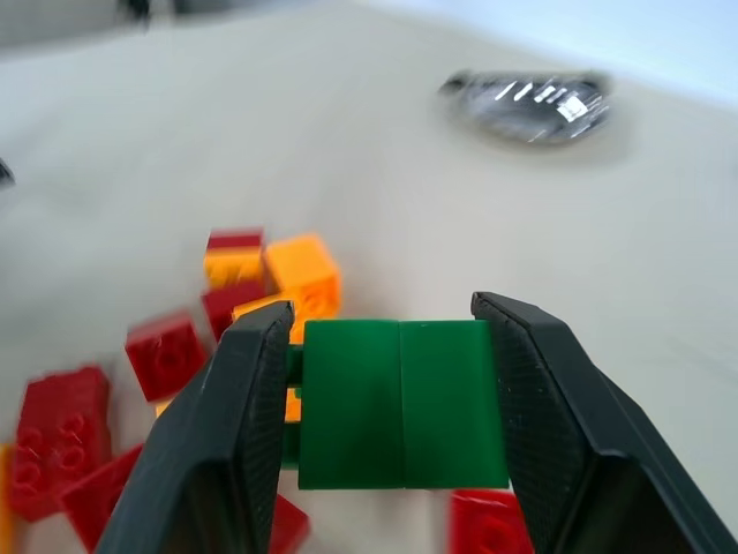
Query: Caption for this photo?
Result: A black gripper holds green toy bricks above a pale surface with red and orange bricks.
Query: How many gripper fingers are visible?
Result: Two gripper fingers are visible.
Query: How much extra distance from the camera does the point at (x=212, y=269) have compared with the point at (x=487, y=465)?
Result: About 16 cm.
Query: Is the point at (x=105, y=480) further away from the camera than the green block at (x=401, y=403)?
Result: Yes.
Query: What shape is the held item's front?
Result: It is roughly rectangular, almost square.
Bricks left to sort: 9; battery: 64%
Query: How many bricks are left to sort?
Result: There are 9 bricks left to sort.
